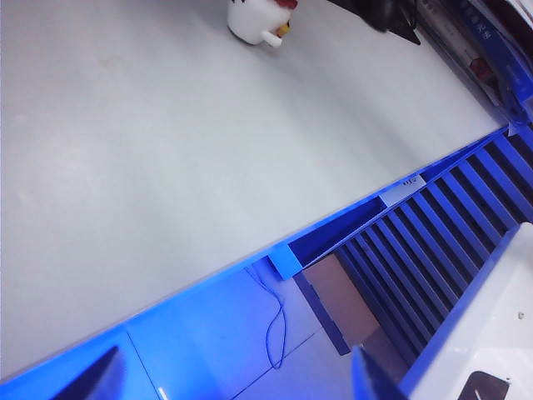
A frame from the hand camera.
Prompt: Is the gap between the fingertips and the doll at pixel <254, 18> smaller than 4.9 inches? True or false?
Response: false

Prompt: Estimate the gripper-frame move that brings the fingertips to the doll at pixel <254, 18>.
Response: 0.3 inches to the left; 2.4 inches up; 10.3 inches forward

